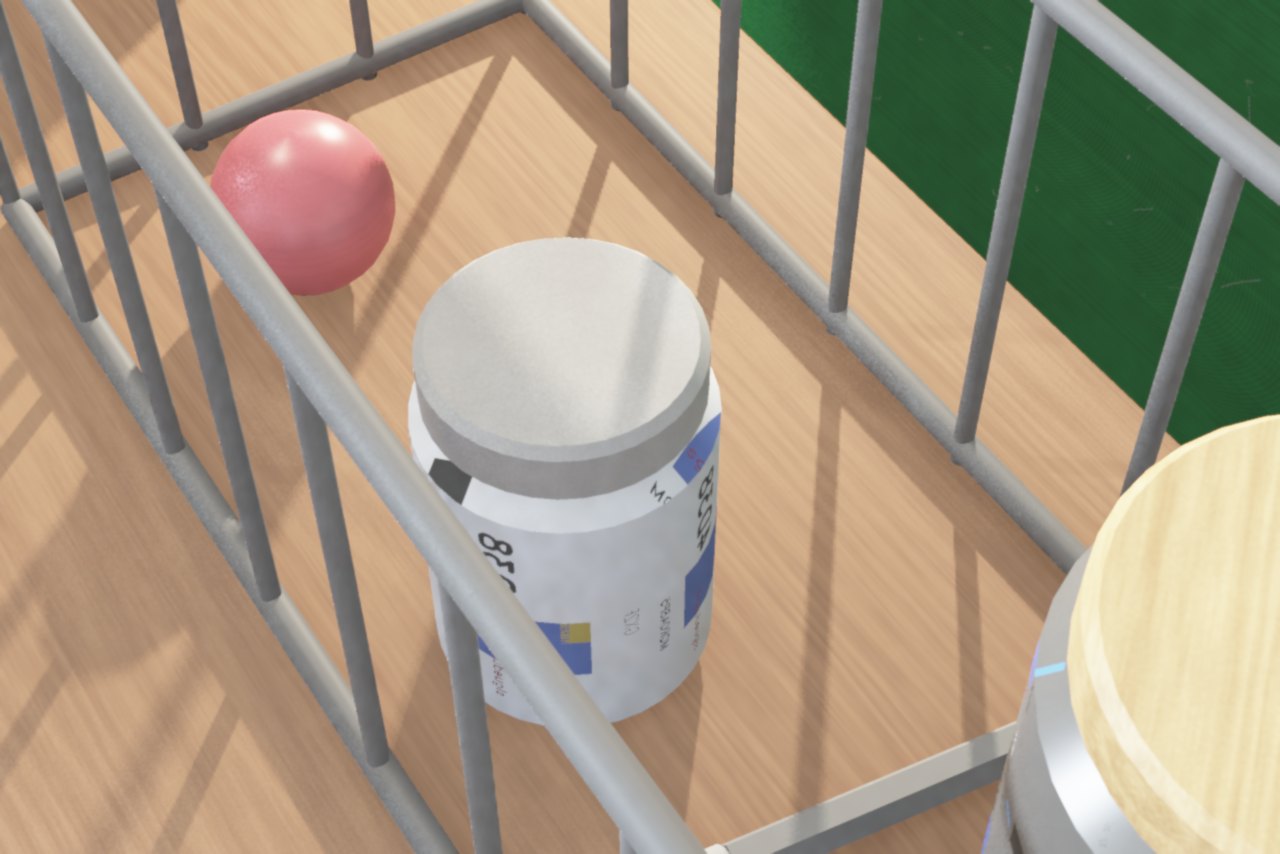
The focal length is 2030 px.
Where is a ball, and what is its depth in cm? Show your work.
Pixel: (308, 198)
Edges: (258, 121), (368, 268)
Apparent span = √((368 − 258)² + (268 − 121)²) = 184 px
Actual span ≈ 4.3 cm
Depth = focal length × actual span ÷ apparent span = 2030 × 4.3 ÷ 184 = 47.4 cm
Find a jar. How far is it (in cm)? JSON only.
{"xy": [578, 456], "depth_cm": 35.7}
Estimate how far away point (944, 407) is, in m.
0.474
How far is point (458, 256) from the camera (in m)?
0.517
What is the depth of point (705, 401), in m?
0.376
